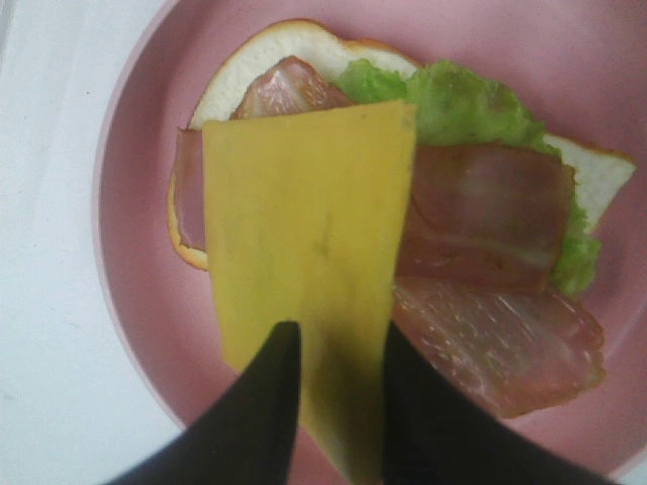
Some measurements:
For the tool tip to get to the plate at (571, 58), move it 80 mm to the right, 64 mm up and 67 mm forward.
